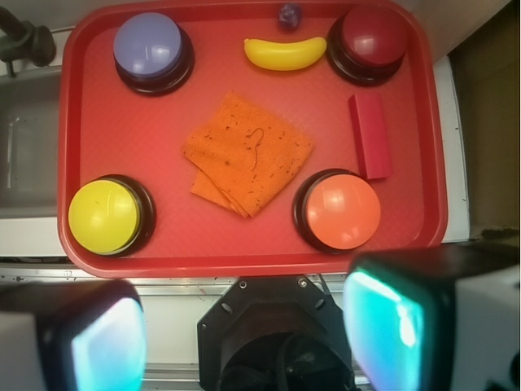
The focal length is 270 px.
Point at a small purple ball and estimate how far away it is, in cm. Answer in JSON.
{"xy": [290, 14], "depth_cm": 29.7}
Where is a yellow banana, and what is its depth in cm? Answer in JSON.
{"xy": [285, 54], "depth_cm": 28.7}
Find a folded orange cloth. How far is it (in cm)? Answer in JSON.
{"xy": [247, 153], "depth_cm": 29.1}
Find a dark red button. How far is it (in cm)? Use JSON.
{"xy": [373, 39], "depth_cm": 26.9}
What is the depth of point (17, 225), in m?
0.31
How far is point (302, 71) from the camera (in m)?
0.31
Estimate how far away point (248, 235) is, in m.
0.30
